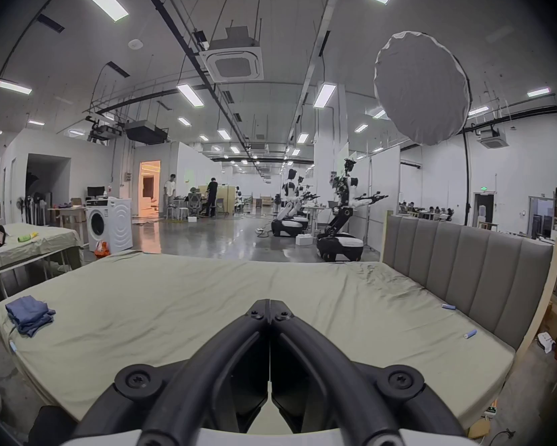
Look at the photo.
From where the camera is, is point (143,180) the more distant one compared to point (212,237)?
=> Yes
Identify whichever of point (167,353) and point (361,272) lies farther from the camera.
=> Point (361,272)
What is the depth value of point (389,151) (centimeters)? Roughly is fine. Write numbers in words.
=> Two hundred sixty-three centimetres
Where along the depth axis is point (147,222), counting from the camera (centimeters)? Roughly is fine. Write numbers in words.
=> Five hundred thirty centimetres
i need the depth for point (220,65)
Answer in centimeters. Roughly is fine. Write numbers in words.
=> Two hundred fifty-four centimetres
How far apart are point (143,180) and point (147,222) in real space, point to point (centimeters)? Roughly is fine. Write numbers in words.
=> Two hundred sixty-eight centimetres
